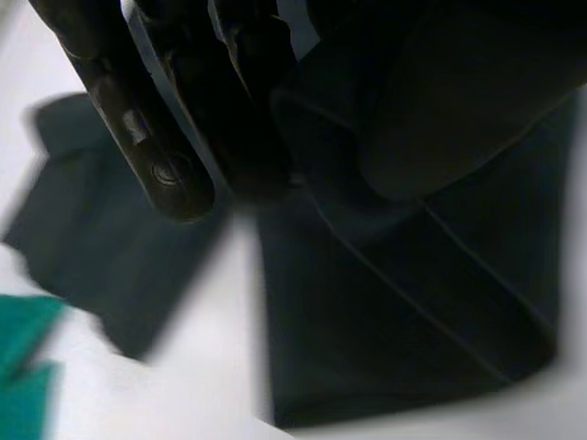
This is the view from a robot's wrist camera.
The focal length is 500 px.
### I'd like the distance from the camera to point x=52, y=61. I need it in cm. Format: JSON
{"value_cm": 56.2}

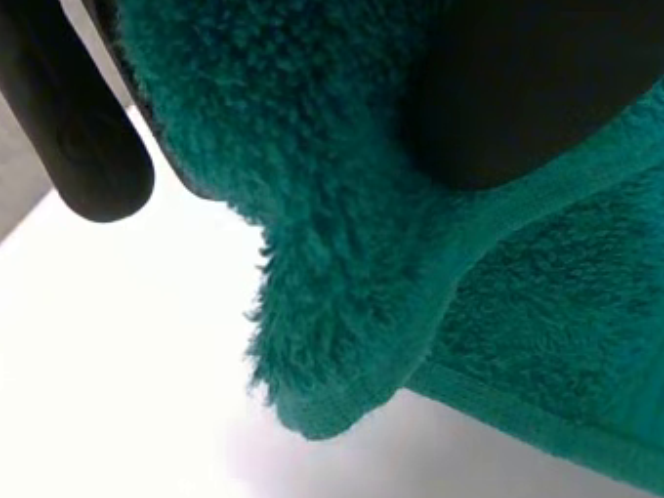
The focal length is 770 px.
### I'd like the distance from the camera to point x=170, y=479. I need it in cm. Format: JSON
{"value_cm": 29.0}

